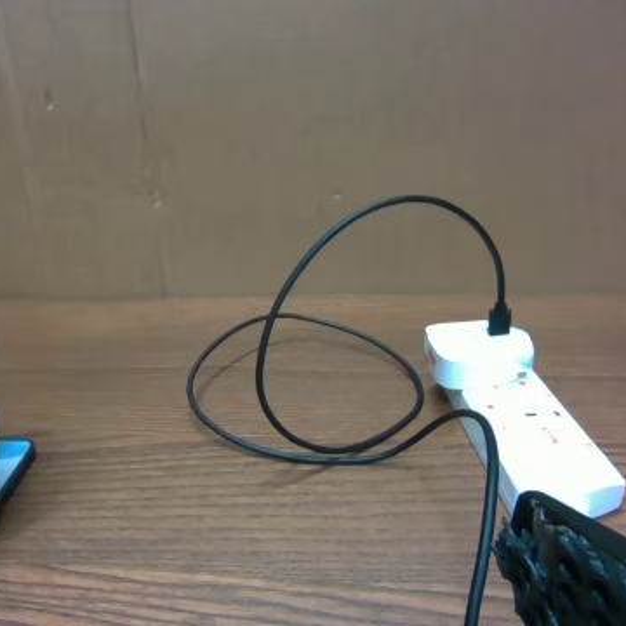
If the robot turned its wrist camera as little as possible so that the socket at (527,418) ended up dead centre, would it turn right or left? right
If a marble started at the socket at (527,418) and rolled straight toward the left edge of the photo, would it cross the photo's centre line? yes
Going to the charger at (479,357) and then back again, does the gripper move leftward first, in the camera's view? no
